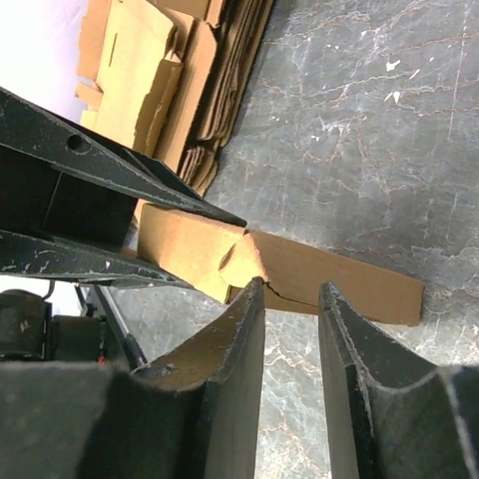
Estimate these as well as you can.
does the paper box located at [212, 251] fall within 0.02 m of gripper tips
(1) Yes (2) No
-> 2
